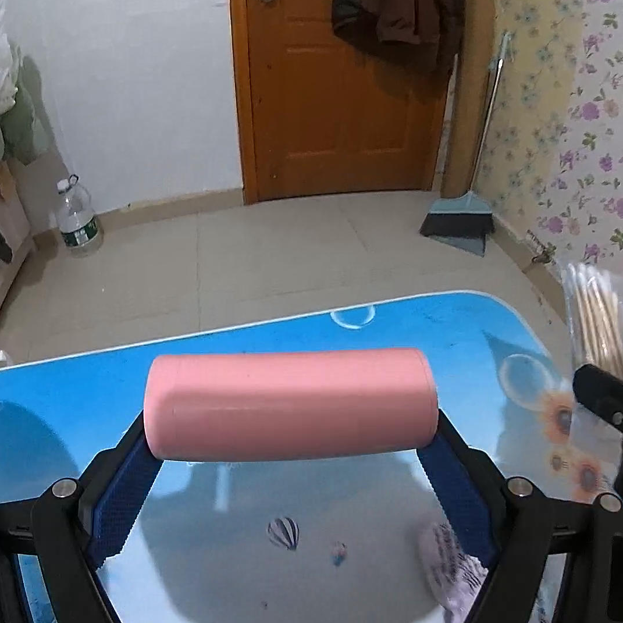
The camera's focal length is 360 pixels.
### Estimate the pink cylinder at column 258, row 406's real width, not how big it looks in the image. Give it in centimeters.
3.0

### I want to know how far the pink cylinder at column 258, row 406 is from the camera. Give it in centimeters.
9.3

